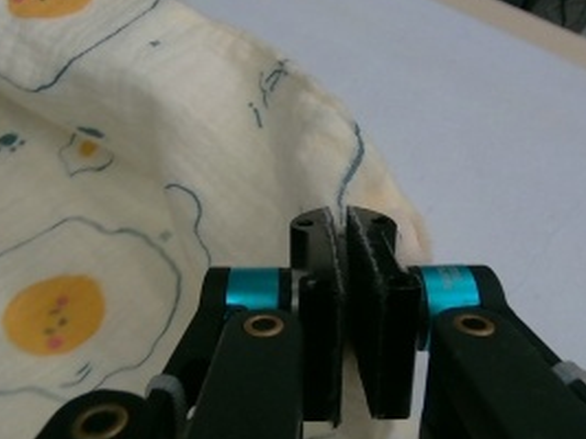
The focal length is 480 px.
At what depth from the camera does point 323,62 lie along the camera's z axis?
285mm

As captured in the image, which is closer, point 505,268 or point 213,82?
point 213,82

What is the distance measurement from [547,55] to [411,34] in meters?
0.084

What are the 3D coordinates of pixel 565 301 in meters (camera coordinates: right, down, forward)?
(0.109, 0.033, 0.190)

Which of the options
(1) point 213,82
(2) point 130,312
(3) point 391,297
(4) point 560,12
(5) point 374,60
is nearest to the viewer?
(3) point 391,297

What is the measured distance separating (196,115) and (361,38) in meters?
0.206

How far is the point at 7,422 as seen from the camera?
15.5 centimetres

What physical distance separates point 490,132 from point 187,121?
18.0 cm

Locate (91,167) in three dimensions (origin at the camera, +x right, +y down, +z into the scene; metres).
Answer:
(-0.096, -0.025, 0.227)

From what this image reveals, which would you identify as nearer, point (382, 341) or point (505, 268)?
point (382, 341)

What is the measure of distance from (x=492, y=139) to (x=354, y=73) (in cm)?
8.6

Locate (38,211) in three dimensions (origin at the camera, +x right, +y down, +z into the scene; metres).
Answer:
(-0.113, -0.003, 0.210)

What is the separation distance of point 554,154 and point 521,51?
0.091 metres

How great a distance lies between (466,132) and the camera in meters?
0.250

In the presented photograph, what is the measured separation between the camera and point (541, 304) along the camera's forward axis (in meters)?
0.189

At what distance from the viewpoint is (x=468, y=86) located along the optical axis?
10.81 inches

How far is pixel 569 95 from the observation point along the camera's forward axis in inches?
10.73

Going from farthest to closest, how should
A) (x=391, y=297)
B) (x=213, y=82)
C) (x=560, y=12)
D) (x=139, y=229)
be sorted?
1. (x=560, y=12)
2. (x=139, y=229)
3. (x=213, y=82)
4. (x=391, y=297)

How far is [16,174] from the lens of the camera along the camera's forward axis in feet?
0.732

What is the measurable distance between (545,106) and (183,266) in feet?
0.702

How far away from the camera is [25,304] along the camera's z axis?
182mm

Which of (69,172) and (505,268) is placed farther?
(69,172)

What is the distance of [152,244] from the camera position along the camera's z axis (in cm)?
20.1
